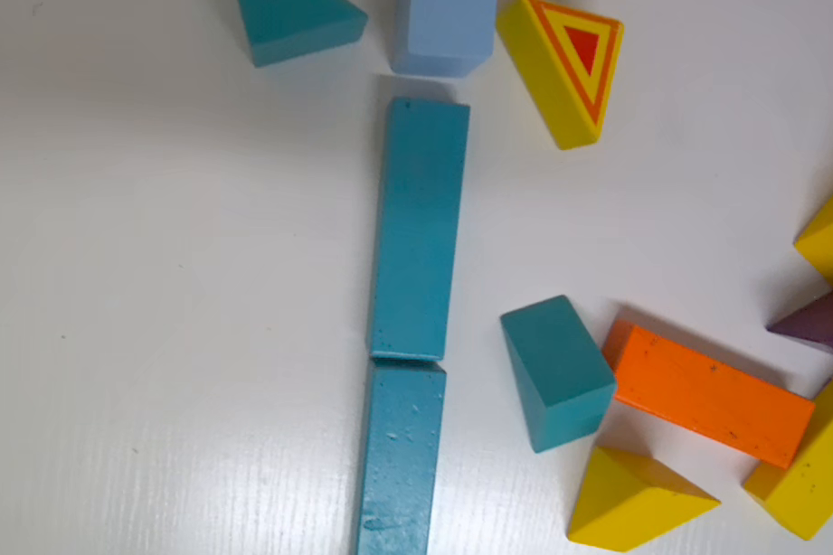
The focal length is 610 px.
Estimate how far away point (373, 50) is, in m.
0.23
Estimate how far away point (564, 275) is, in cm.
24.8
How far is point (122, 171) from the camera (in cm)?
22.6
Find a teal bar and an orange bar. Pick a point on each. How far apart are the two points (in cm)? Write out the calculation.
Teal bar: at (423, 126), depth ≈ 22.0 cm
Orange bar: at (676, 386), depth ≈ 24.3 cm
Gap across the image ≈ 13.9 cm
Depth gap = 24.3 − 22.0 = 2.3 cm
Total distance = √(gap across the image² + depth gap²) = √(13.9² + 2.3²) = 14.1 cm
